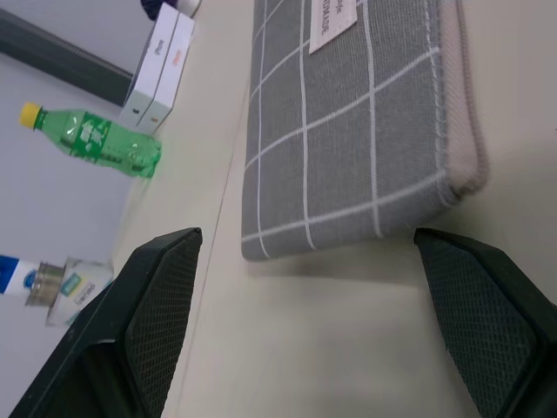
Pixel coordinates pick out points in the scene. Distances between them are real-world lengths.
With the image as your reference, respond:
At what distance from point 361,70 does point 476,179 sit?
0.057 meters

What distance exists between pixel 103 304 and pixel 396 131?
0.085 metres

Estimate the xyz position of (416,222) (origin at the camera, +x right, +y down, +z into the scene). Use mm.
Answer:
(39, 3, 95)

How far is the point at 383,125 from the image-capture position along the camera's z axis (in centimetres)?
10.4

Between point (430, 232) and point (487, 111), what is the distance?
1.41 inches

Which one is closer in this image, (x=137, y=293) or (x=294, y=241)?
(x=137, y=293)

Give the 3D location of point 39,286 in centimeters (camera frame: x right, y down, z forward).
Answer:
(-29.7, 9.3, 42.8)

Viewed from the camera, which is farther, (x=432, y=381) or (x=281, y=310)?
(x=281, y=310)

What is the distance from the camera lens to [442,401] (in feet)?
0.274

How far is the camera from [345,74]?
0.125 metres

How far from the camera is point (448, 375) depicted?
85mm

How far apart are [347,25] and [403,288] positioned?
9.8cm

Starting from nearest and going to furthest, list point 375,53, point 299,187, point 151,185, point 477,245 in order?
point 477,245 → point 375,53 → point 299,187 → point 151,185

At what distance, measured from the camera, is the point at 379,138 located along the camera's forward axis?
10.4 centimetres

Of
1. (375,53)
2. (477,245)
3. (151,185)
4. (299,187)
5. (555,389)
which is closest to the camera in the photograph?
(555,389)

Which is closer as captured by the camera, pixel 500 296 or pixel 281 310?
pixel 500 296

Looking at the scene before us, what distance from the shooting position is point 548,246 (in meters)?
0.074

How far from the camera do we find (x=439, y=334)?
0.090 meters

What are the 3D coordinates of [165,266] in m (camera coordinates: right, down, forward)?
(-0.024, 0.012, 0.075)

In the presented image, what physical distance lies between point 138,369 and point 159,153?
0.429 meters

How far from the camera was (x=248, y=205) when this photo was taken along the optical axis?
17.8 cm

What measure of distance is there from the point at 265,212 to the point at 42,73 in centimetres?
88.0

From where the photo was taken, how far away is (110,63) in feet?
2.671
